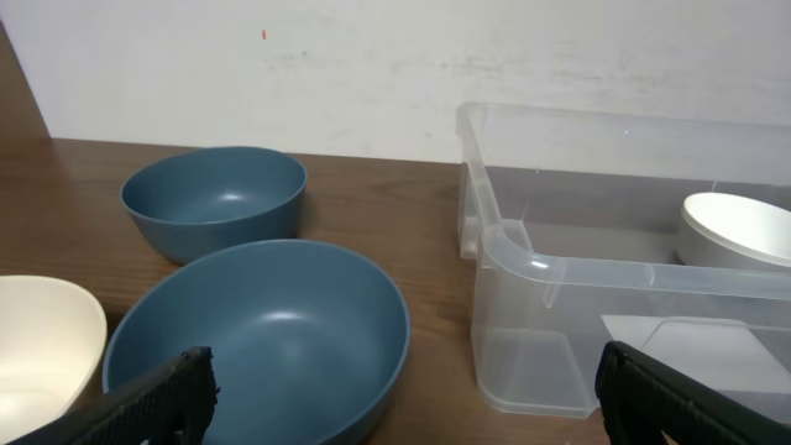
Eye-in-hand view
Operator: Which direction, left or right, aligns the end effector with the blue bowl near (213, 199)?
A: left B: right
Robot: A
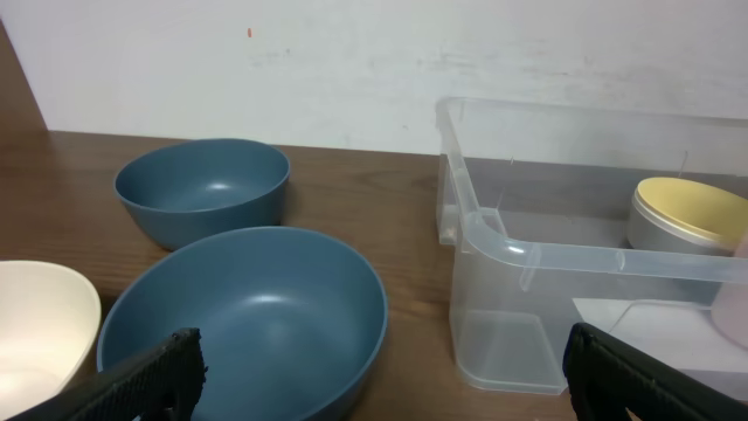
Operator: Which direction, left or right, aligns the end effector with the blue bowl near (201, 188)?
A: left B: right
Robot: A
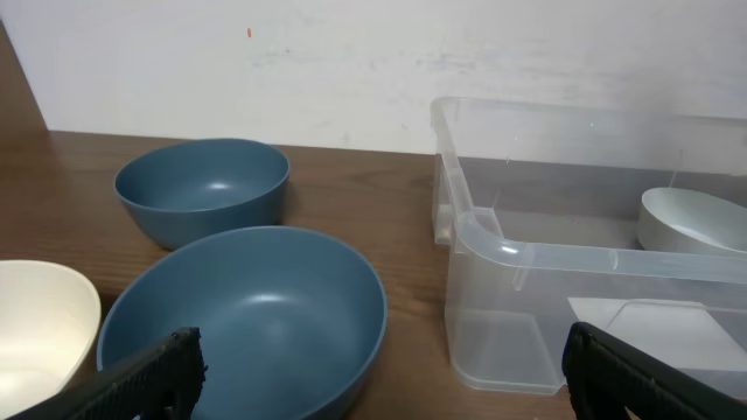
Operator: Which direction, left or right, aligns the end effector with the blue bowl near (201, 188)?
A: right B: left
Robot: B
